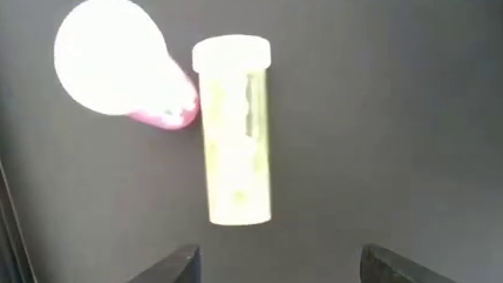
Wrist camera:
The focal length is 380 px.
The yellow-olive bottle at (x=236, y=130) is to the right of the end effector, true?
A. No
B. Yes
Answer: A
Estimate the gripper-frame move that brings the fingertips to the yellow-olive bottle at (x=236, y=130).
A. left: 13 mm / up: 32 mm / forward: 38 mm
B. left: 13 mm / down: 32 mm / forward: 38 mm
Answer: A
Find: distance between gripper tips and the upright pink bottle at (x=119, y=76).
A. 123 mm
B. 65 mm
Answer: B
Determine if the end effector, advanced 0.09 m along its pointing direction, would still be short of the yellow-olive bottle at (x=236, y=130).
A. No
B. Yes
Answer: A
